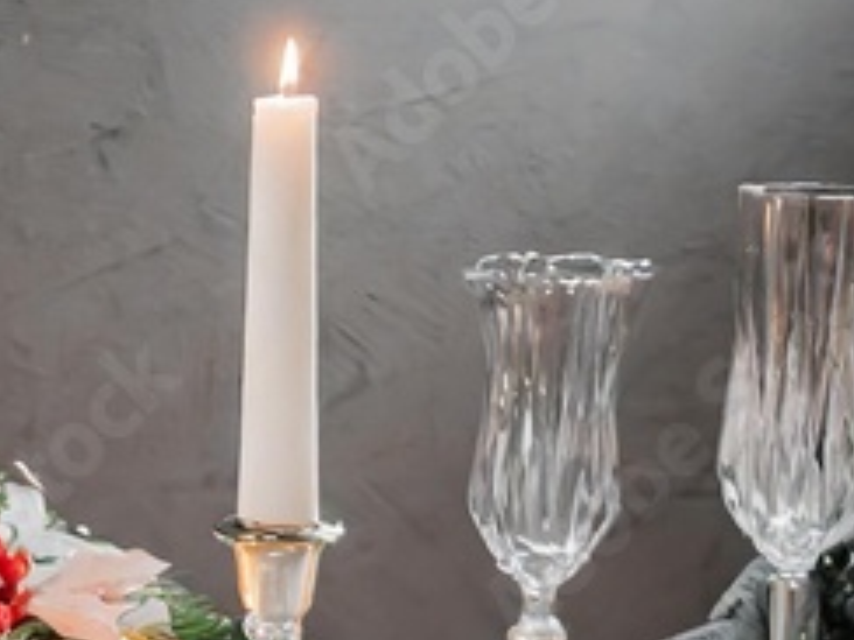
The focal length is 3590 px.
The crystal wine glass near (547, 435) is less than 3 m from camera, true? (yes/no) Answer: Yes.
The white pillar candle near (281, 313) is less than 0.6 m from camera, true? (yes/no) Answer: No.
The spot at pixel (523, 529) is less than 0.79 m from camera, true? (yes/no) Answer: No.
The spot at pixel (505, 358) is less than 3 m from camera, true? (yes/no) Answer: Yes.
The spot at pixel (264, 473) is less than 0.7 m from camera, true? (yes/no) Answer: No.
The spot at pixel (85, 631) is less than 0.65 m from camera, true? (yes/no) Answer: No.
